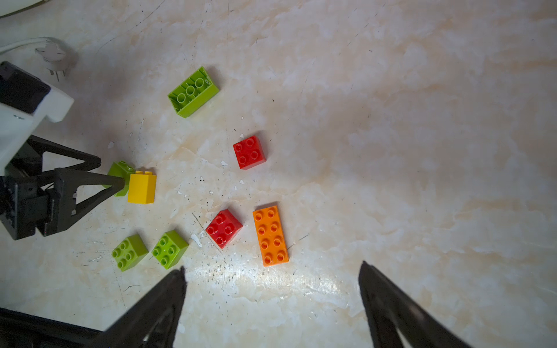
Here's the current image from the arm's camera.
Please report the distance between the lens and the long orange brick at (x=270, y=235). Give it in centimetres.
24.0 centimetres.

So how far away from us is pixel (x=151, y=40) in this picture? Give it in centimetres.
Maybe 31.7 centimetres.

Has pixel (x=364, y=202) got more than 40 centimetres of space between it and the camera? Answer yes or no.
No.

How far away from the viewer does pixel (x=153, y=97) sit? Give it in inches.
Pixel (x=153, y=97) sits about 12.1 inches away.

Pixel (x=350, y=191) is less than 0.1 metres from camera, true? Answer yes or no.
No.

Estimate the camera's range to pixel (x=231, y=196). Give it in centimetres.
26.5 centimetres from the camera.

